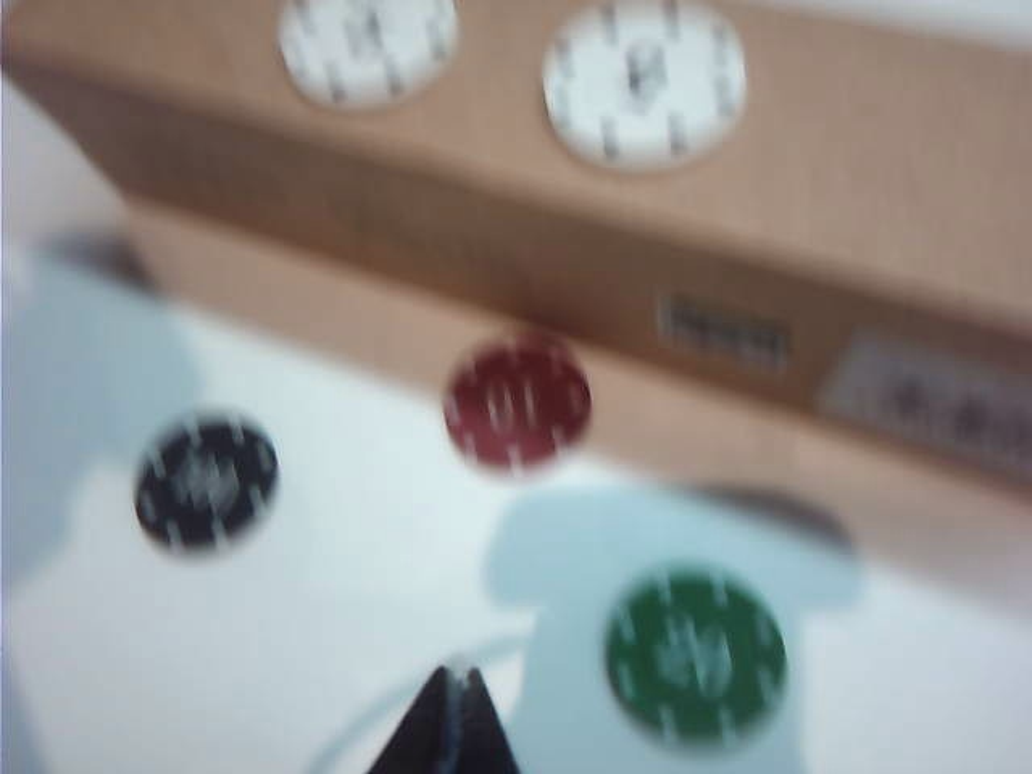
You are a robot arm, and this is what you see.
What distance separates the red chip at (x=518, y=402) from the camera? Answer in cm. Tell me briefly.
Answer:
The estimated depth of the red chip at (x=518, y=402) from the camera is 19 centimeters.
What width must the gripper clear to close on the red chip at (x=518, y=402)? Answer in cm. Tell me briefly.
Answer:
The physical width of the red chip at (x=518, y=402) comes out to 4 centimeters.
